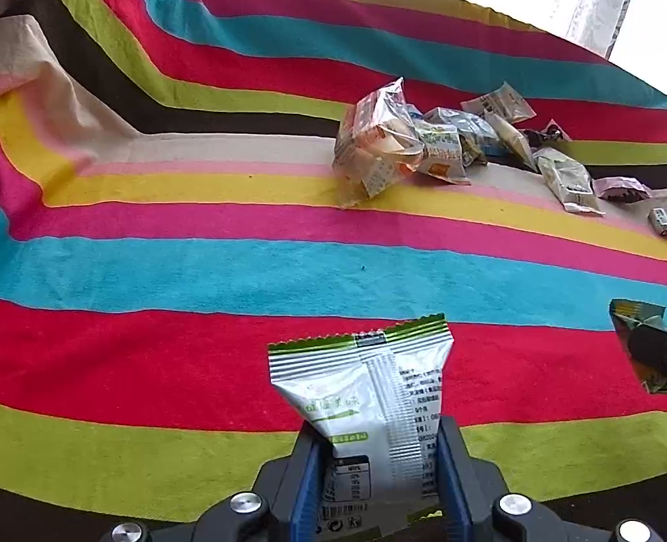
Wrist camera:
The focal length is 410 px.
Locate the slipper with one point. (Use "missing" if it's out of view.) missing
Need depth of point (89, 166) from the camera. Approx. 32.1 centimeters.
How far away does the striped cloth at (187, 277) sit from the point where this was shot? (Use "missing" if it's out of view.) Approx. 22.8 centimeters.
